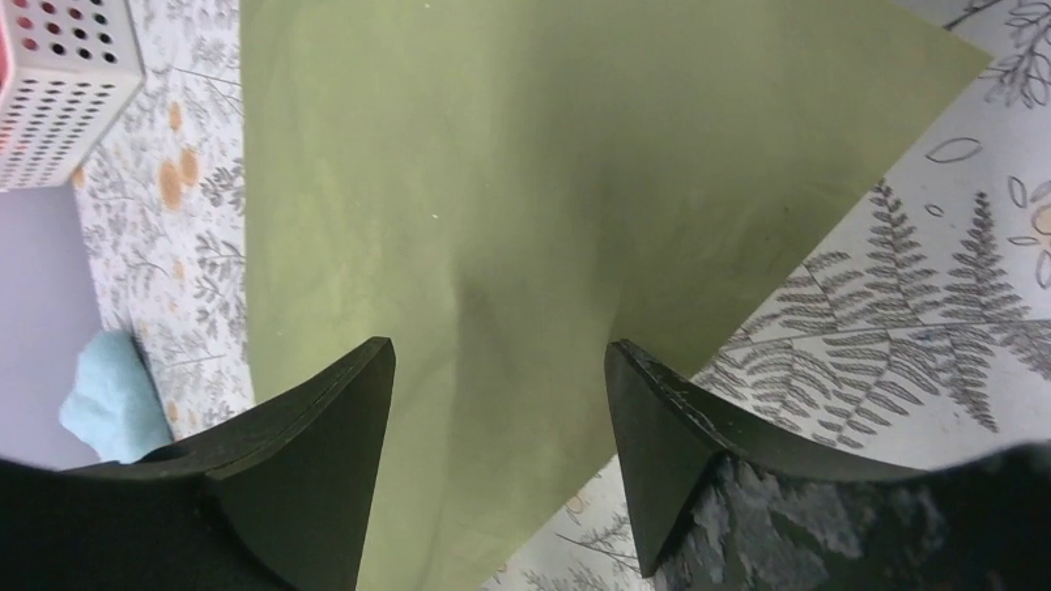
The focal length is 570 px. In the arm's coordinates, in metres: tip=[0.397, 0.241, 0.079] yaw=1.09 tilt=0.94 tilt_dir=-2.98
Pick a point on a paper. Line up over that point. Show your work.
Paper: pixel (567, 145)
Spot straight below the gripper: (630, 307)
Offset right in the picture ≈ -0.013 m
Offset up in the picture ≈ 0.057 m
Picture right, in the arm's axes = (cos(yaw), sin(yaw)) = (cos(1.09), sin(1.09)) = (0.462, 0.887)
Picture up, in the arm's axes = (-sin(yaw), cos(yaw)) = (-0.887, 0.462)
Move = offset right × picture right + offset up × picture up = -0.013 × (0.462, 0.887) + 0.057 × (-0.887, 0.462) = (-0.057, 0.015) m
Target = tip + move = (0.397, 0.241) + (-0.057, 0.015) = (0.340, 0.256) m
Distance to move = √((-0.057)² + 0.015²) = 0.059 m
Lined up before the move (within 0.02 m)? 0.059 ≥ 0.02, so no
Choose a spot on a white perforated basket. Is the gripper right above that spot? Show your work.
White perforated basket: pixel (71, 84)
Spot straight below the gripper: (630, 307)
Offset right in the picture ≈ -0.417 m
Offset up in the picture ≈ 0.120 m
Picture right, in the arm's axes = (cos(yaw), sin(yaw)) = (cos(1.09), sin(1.09)) = (0.462, 0.887)
Picture up, in the arm's axes = (-sin(yaw), cos(yaw)) = (-0.887, 0.462)
Move = offset right × picture right + offset up × picture up = -0.417 × (0.462, 0.887) + 0.120 × (-0.887, 0.462) = (-0.299, -0.314) m
Target = tip + move = (0.397, 0.241) + (-0.299, -0.314) = (0.098, -0.073) m
Distance to move = √((-0.299)² + (-0.314)²) = 0.434 m
Lined up (within 0.02 m)? 0.434 ≥ 0.02, so no
